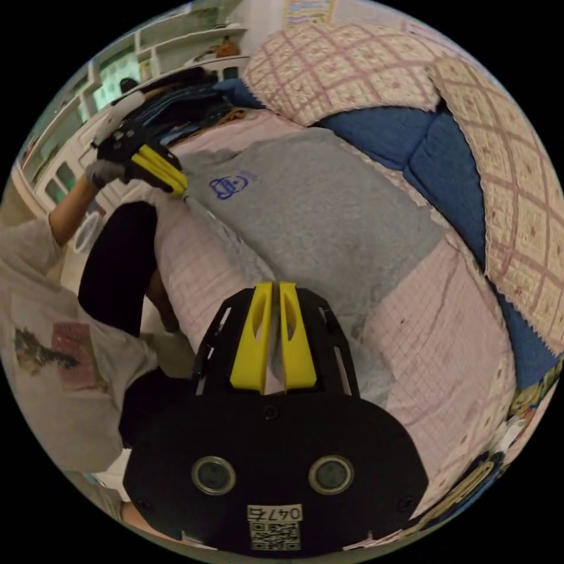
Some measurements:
- What is the distance between the camera and pixel (153, 214), in centimeters? Round it. Answer in a sentence.
- It's about 42 centimetres away.
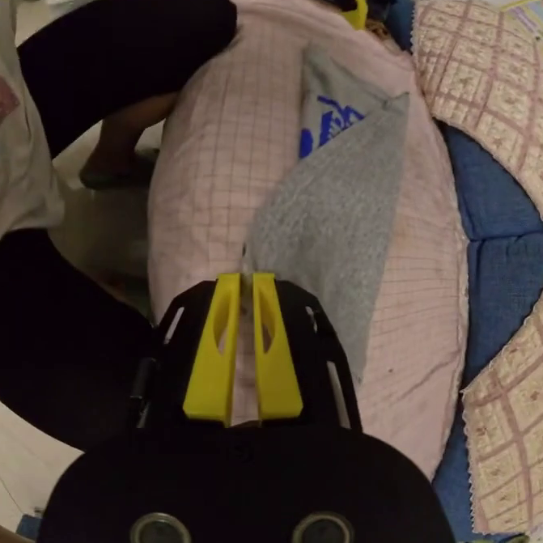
- What is the distance between the camera and pixel (211, 169), in centimeters? Round it. Answer in a sentence.
- It's about 31 centimetres away.
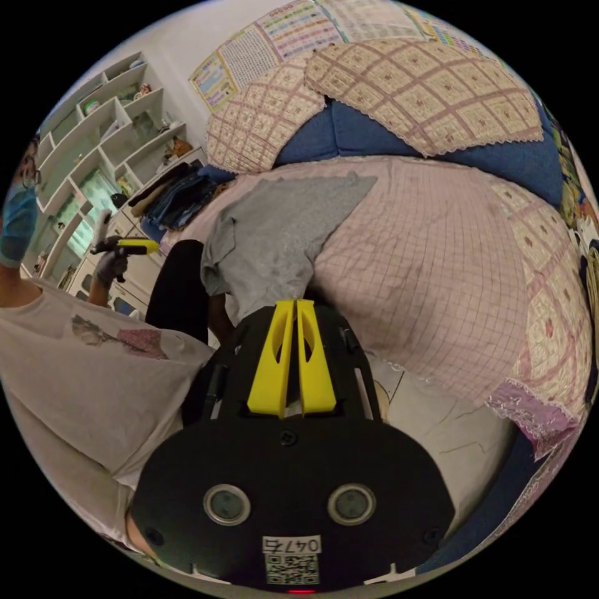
- What is the distance between the camera and pixel (420, 432), in centimeters? Round it. Answer in a sentence.
- It's about 65 centimetres away.
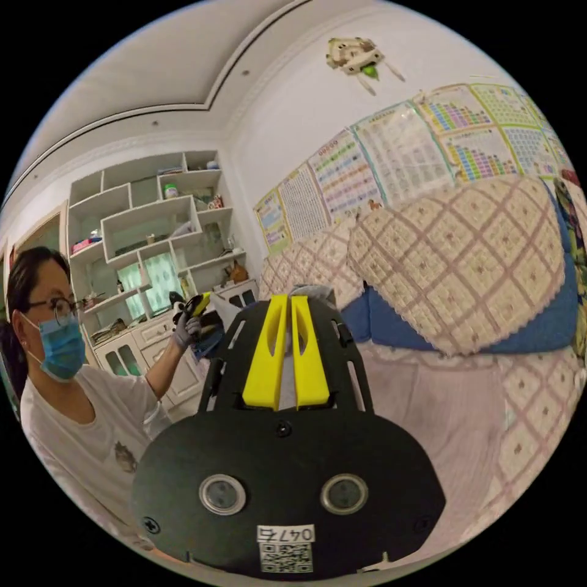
- What is the distance between the camera and pixel (159, 334), in centimeters? Round it. Answer in a sentence.
- It's about 182 centimetres away.
